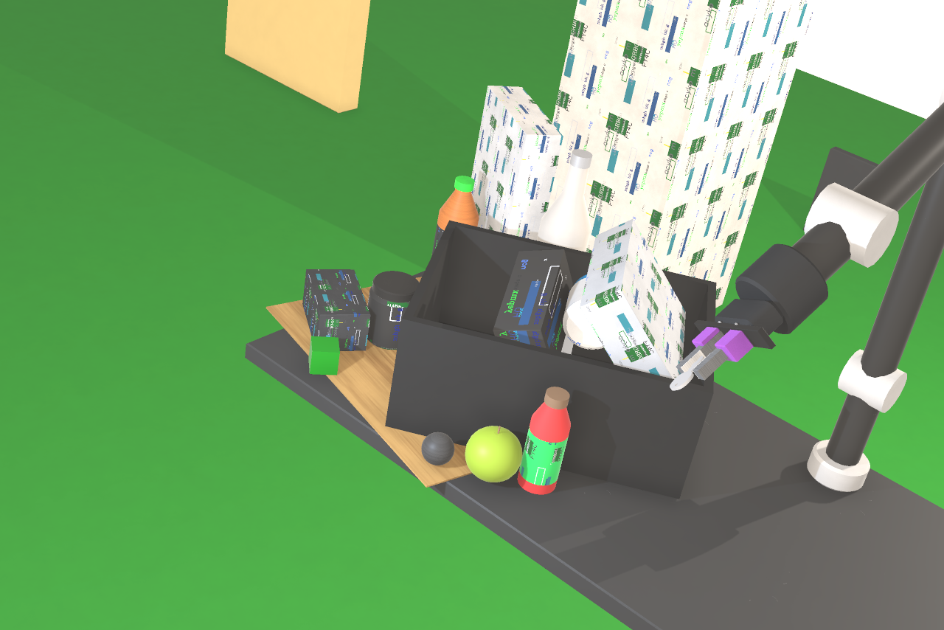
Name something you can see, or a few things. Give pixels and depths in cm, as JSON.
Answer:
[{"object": "bottle", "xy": [546, 443], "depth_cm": 152.2}, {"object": "ball", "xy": [437, 448], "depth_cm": 155.0}]

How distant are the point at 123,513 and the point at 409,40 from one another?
340.0 cm

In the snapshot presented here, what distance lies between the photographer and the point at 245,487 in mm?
2766

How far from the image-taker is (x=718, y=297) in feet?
12.556

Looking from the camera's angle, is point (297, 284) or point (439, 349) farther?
point (297, 284)

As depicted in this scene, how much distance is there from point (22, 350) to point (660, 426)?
2051mm

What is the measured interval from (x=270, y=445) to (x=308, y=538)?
0.329 meters

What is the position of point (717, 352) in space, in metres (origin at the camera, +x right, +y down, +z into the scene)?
(0.228, 0.035, 1.134)

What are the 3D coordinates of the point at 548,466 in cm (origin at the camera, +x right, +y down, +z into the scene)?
(9.6, 19.1, 154.0)

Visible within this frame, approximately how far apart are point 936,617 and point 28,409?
7.001 ft

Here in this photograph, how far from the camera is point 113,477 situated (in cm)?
272.4

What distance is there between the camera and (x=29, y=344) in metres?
3.100

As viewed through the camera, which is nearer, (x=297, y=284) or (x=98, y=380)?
(x=98, y=380)

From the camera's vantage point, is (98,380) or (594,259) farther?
(98,380)

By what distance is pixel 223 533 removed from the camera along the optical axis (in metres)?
2.628

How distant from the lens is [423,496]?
284.1 centimetres

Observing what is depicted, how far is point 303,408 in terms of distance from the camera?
10.030 ft

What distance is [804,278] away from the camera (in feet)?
3.739
